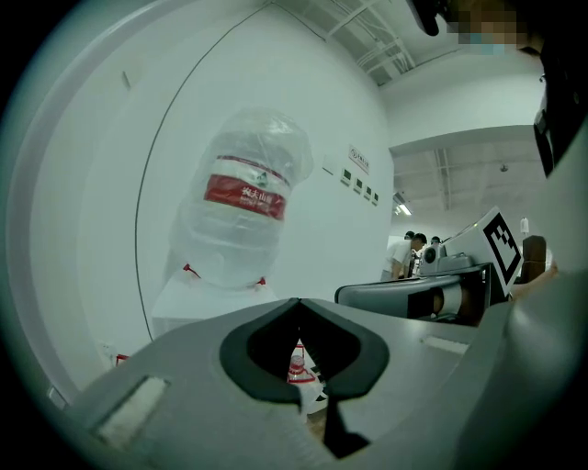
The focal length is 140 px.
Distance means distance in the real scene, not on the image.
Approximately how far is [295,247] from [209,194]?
43.2 centimetres

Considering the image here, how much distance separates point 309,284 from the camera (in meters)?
0.662

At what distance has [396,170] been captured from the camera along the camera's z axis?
3.134 metres

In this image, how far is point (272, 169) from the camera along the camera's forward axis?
0.274m

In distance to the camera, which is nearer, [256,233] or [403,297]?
[403,297]

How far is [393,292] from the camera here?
81 millimetres

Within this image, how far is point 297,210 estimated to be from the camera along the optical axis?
611mm

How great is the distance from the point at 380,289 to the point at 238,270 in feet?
0.895

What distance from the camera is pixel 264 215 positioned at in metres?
0.277

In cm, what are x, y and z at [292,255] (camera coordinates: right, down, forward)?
(-1.1, 10.1, 60.5)

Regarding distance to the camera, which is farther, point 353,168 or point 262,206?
point 353,168

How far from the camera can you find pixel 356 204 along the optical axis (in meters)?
0.859

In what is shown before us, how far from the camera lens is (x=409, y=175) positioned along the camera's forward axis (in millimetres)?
3114

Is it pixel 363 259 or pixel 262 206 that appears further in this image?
pixel 363 259

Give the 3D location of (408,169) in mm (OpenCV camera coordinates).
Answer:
(3030, -1704, 2909)

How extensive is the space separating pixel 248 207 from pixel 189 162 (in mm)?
339

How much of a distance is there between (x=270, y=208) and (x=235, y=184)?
0.086 m
